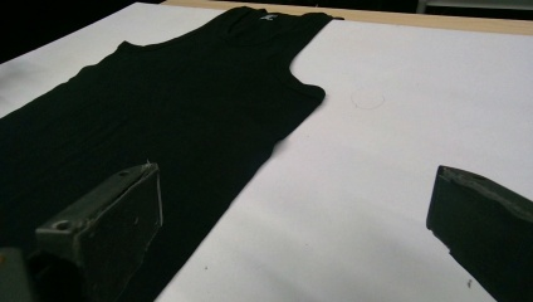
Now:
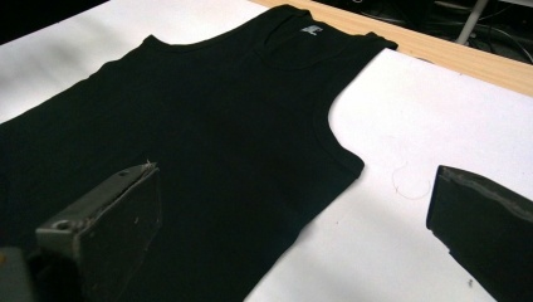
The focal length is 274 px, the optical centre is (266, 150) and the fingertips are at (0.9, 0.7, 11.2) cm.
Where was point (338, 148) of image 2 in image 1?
[301, 85]
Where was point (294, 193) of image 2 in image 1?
[267, 121]
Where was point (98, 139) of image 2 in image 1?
[81, 119]
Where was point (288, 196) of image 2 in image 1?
[261, 124]
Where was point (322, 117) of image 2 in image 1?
[284, 69]
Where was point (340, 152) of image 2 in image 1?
[303, 88]
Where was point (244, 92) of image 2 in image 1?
[213, 65]
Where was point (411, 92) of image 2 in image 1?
[358, 43]
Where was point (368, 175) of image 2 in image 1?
[330, 101]
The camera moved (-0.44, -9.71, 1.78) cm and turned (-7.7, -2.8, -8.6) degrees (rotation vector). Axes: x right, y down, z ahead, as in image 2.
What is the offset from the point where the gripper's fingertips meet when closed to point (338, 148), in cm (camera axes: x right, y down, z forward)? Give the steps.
Same point in image 1: (301, 85)
Lens distortion: small
With the camera's turn undone = (301, 85) rotated by (7.7, 2.8, 8.6) degrees = (329, 51)
Parallax in y = 51 - 148 = -97 px
Pixels from centre = 51 - 150 = -99 px
Depth = (focal length * move down - pixels from centre * move ahead) / parallax = (274 * (-9.71) - (-99) * 1.78) / (-97) = (-2660.54 - (-176.22)) / (-97) = -2484.32 / (-97) = 25.6 cm
Right of the camera = (x - centre x) * depth / focal length = (338 - 266) * 25.6 / 274 = 6.7 cm
Down from the camera = (y - centre y) * depth / focal length = (148 - 150) * 25.6 / 274 = -0.2 cm
Offset = (right, down, depth) - fingertips = (6.7, -0.2, 25.6) - (0.9, 0.7, 11.2) = (5.8, -0.9, 14.4) cm
Between the fingers? no
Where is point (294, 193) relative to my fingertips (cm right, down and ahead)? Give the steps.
Same point in image 1: (267, 121)
Lens distortion: small
With the camera's turn undone = (267, 121) rotated by (7.7, 2.8, 8.6) degrees = (288, 85)
Parallax in y = 85 - 193 = -108 px
Pixels from centre = 85 - 150 = -65 px
Depth = (focal length * move down - pixels from centre * move ahead) / parallax = (274 * (-9.71) - (-65) * 1.78) / (-108) = (-2660.54 - (-115.7)) / (-108) = -2544.84 / (-108) = 23.6 cm
Right of the camera = (x - centre x) * depth / focal length = (294 - 266) * 23.6 / 274 = 2.4 cm
Down from the camera = (y - centre y) * depth / focal length = (193 - 150) * 23.6 / 274 = 3.7 cm
Offset = (right, down, depth) - fingertips = (2.4, 3.7, 23.6) - (0.9, 0.7, 11.2) = (1.5, 3.0, 12.4) cm
Between the fingers? no
